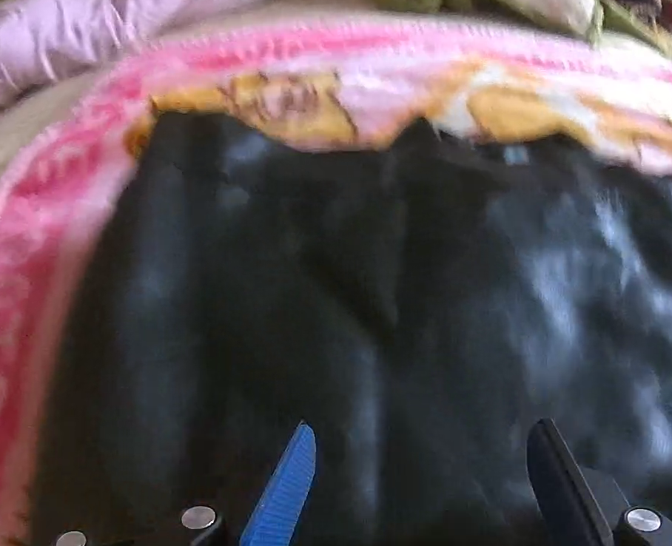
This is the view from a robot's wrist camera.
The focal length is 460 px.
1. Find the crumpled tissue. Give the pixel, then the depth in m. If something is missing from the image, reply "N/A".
N/A
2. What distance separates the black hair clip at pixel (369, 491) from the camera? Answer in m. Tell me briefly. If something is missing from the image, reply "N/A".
N/A
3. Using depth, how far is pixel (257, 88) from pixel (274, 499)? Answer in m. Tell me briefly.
~0.423 metres
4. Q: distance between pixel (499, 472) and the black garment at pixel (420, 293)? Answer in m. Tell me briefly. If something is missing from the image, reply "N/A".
About 0.077 metres.
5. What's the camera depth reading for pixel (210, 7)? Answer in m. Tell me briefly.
0.742 metres, roughly.
